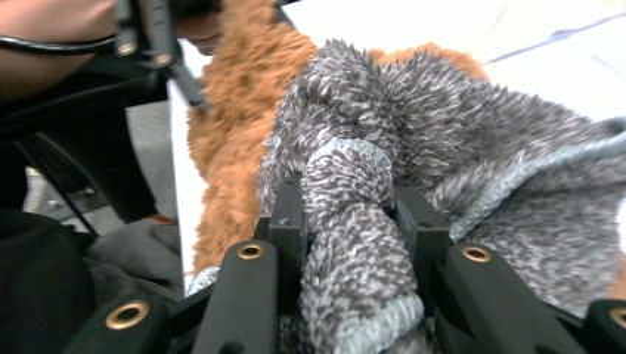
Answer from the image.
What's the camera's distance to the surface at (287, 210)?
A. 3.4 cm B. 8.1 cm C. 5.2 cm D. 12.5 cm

B.

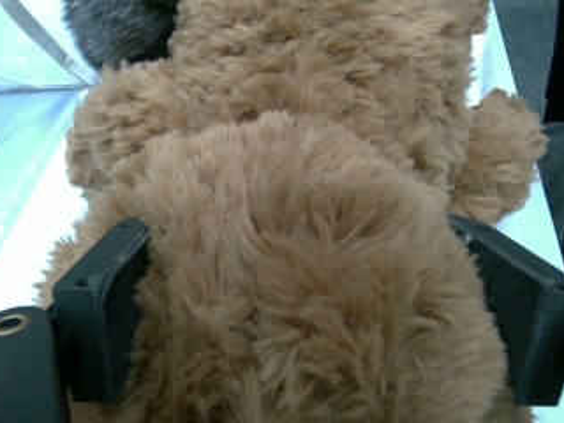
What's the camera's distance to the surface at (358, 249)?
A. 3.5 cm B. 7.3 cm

B.

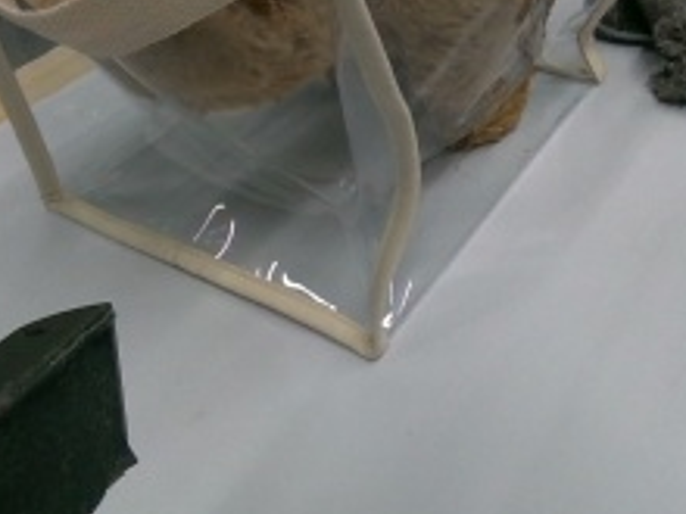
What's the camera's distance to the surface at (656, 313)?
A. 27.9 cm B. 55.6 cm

A.

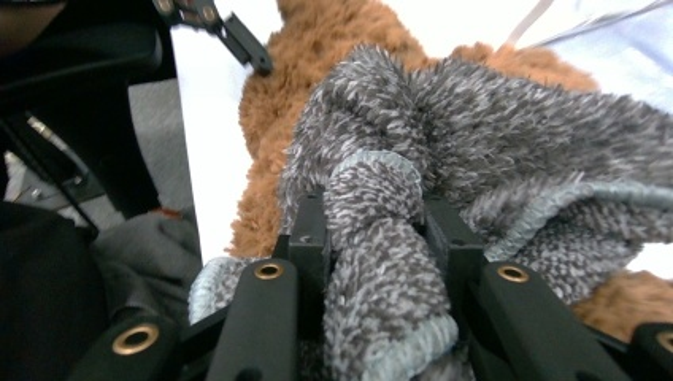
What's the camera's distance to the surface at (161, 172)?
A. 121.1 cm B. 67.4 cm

A.

